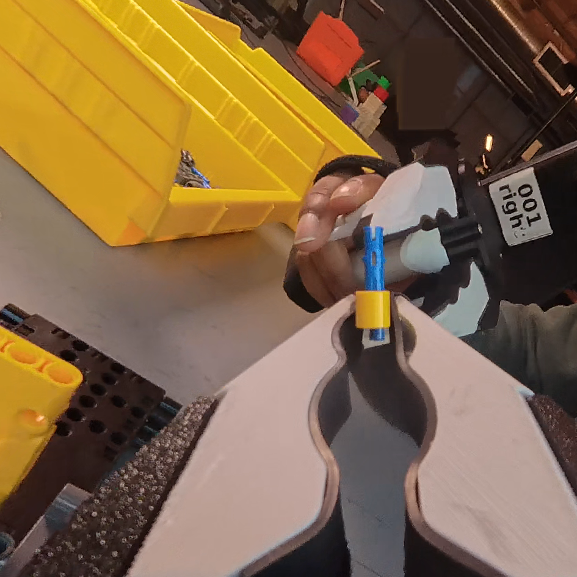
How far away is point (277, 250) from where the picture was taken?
0.494m

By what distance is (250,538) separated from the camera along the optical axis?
68mm

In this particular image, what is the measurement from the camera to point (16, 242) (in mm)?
282

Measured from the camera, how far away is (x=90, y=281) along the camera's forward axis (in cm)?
29.0

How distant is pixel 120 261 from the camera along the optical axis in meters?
0.323

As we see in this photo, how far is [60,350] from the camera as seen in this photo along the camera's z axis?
20.4cm

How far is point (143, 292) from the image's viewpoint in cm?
31.1

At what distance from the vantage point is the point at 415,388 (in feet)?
0.321

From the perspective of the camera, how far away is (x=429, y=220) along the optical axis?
7.97 inches

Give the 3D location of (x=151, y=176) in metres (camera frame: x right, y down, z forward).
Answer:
(-0.069, -0.057, 0.297)
